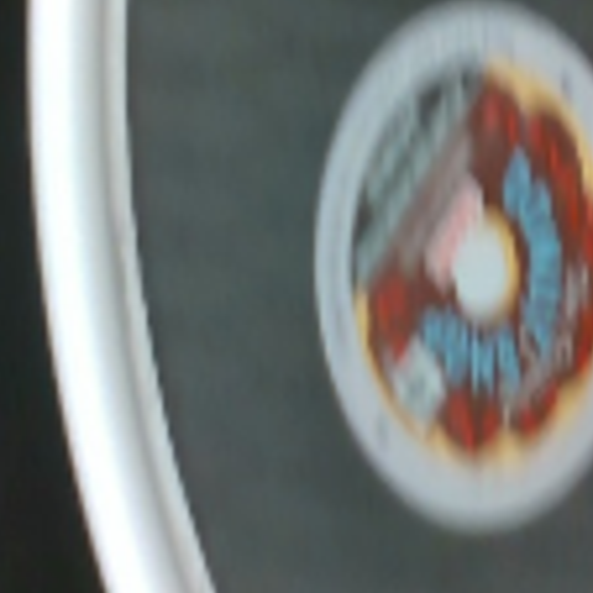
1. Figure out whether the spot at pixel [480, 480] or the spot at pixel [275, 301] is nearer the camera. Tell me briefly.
The spot at pixel [480, 480] is closer to the camera.
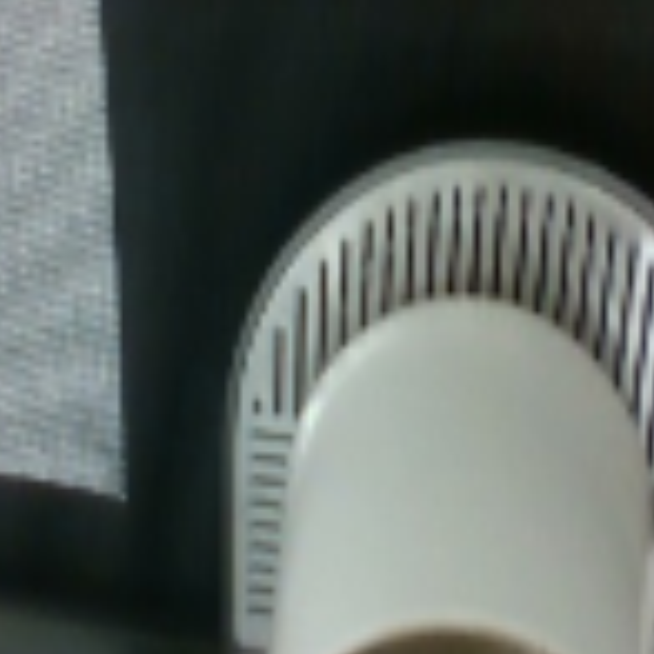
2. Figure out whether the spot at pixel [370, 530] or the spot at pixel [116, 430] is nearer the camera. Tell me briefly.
The spot at pixel [370, 530] is closer to the camera.
